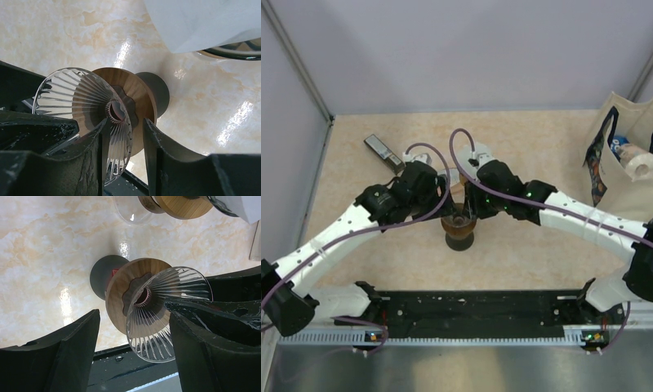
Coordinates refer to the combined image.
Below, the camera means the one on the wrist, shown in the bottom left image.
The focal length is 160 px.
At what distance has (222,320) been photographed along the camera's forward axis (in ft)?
0.439

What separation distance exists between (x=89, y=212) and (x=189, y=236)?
8.82 inches

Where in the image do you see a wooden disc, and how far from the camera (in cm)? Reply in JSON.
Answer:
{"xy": [179, 204], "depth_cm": 17.2}

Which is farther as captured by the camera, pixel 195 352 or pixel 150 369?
pixel 150 369

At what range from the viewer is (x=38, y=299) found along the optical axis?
0.902 ft

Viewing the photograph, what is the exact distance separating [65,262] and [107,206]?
0.404ft

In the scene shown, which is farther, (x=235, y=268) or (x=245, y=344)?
(x=235, y=268)

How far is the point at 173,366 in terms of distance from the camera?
1.493ft

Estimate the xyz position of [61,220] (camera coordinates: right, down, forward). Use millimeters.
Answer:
(-115, -120, 257)

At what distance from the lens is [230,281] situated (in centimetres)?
15.5

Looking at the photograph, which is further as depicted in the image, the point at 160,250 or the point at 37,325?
the point at 160,250

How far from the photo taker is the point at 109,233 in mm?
292

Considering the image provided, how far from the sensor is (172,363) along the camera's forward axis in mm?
450

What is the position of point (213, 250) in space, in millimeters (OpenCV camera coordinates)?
(206, -111, 403)

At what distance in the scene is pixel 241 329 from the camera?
0.127 m

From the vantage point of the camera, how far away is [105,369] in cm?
36.8

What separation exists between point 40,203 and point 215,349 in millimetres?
295
